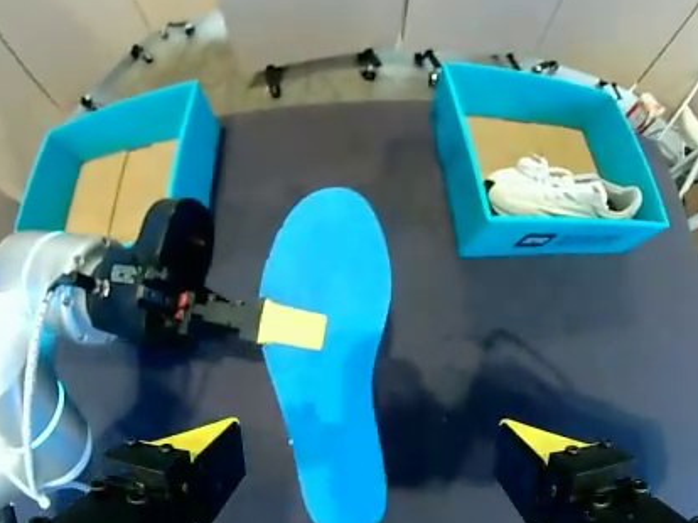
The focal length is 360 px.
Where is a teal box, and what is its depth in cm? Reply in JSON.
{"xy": [484, 91], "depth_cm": 54.6}
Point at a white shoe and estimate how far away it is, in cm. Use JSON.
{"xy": [540, 189], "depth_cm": 49.4}
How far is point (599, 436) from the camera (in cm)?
49.3
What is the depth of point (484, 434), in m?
0.49
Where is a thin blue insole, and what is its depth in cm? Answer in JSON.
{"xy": [326, 265], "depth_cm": 23.9}
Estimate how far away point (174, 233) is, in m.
0.22
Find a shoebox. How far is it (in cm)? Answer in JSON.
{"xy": [142, 150], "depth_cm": 56.7}
